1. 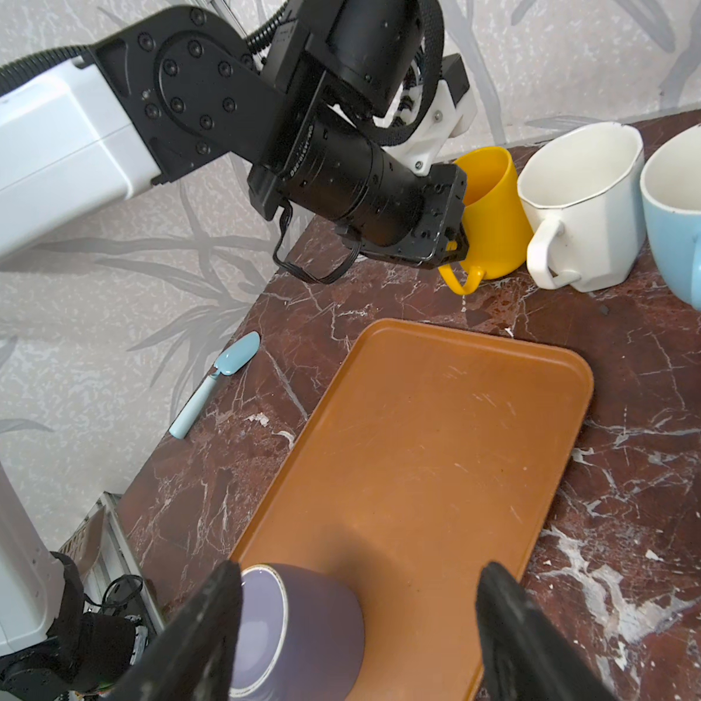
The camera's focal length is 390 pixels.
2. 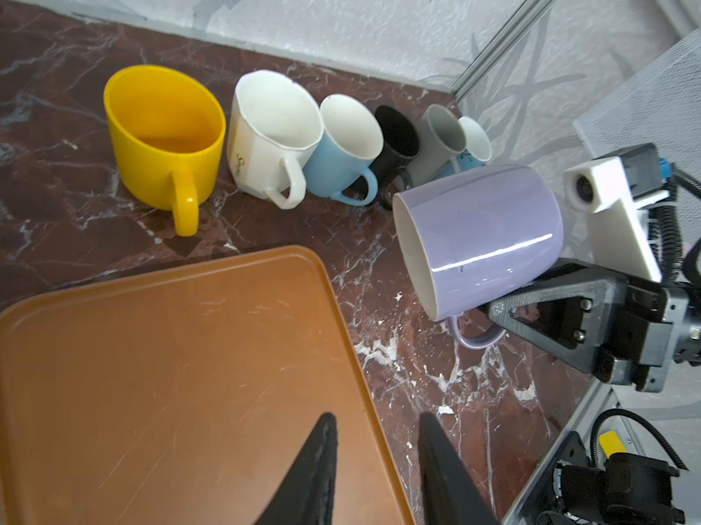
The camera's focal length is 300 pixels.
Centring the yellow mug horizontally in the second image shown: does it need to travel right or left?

right

